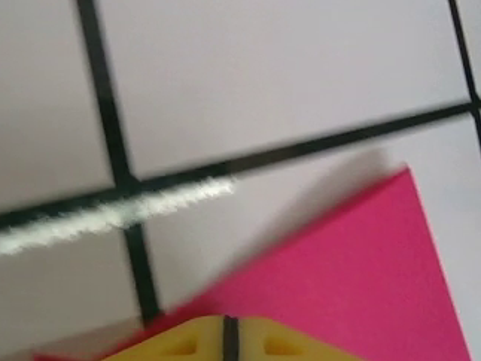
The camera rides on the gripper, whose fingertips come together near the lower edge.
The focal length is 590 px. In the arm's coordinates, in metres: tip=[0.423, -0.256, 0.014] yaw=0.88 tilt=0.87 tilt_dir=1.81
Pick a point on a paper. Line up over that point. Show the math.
Paper: at (344, 270)
Going straight down, the gripper lands at: (212, 342)
Offset right in the image: about 0.031 m
Offset up in the image: about 0.011 m
Image right, in the arm's axes = (cos(yaw), sin(yaw)) = (cos(0.88), sin(0.88)) = (0.637, 0.771)
Image up, in the arm's axes = (-sin(yaw), cos(yaw)) = (-0.771, 0.637)
Move = offset right * image right + offset up * image up = 0.031 * (0.637, 0.771) + 0.011 * (-0.771, 0.637) = (0.011, 0.031) m
Target = tip + move = (0.423, -0.256) + (0.011, 0.031) = (0.434, -0.225) m
Distance to move = sqrt(0.011^2 + 0.031^2) = 0.033 m
Lined up before the move (within 0.02 m)? 0.033 >= 0.02, so no
